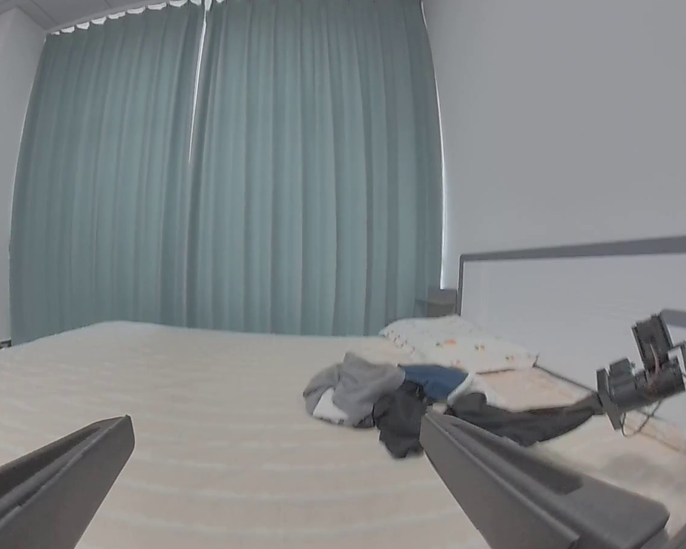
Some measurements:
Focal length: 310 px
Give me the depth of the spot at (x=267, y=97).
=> 191 cm
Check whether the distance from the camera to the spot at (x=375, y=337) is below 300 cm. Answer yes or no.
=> yes
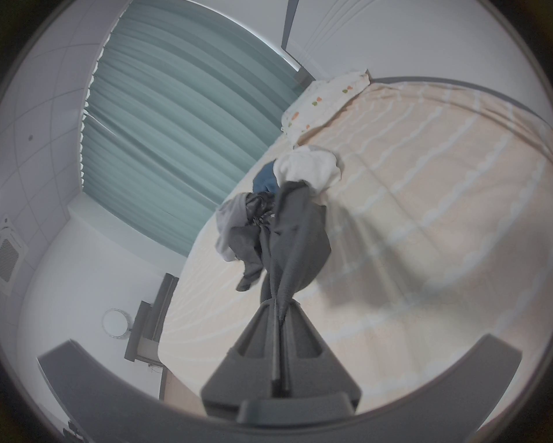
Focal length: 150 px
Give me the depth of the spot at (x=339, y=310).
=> 17 cm
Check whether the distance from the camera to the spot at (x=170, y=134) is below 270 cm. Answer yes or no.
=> yes
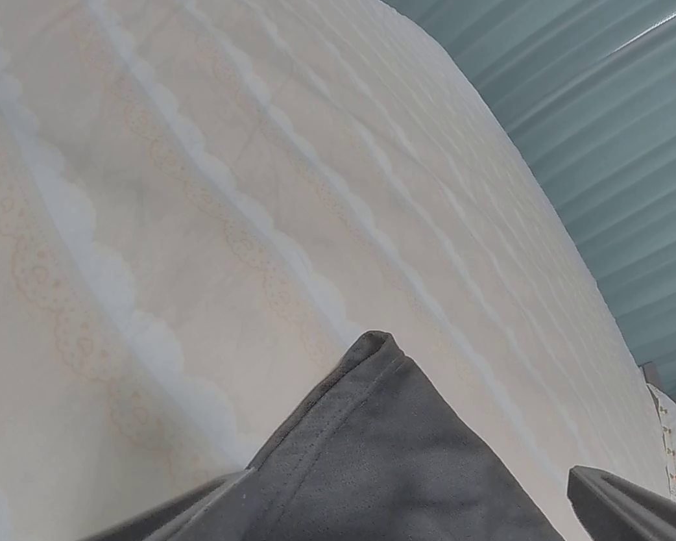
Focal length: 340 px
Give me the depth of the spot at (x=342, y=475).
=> 12 cm
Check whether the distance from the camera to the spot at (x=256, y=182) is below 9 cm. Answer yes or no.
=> no
